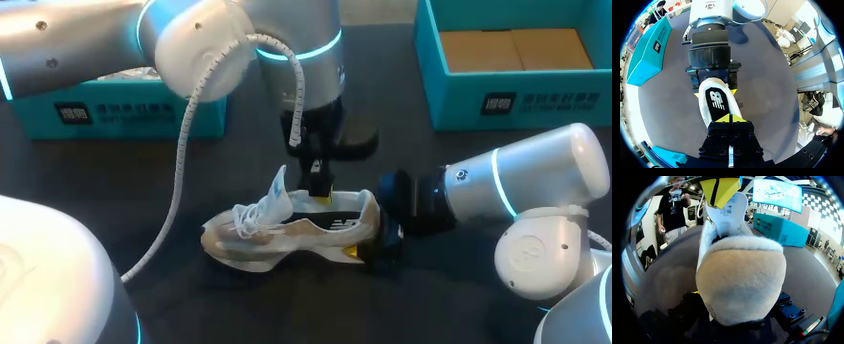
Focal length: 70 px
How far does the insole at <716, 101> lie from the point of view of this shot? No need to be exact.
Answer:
approx. 202mm
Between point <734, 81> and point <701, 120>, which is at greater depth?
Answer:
point <701, 120>
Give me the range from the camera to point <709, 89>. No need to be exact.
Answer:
approx. 203mm
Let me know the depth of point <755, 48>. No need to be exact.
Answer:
approx. 294mm
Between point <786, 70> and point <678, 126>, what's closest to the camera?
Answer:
point <678, 126>
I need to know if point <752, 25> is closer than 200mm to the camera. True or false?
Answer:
false
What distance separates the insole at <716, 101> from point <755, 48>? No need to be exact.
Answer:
approx. 275mm
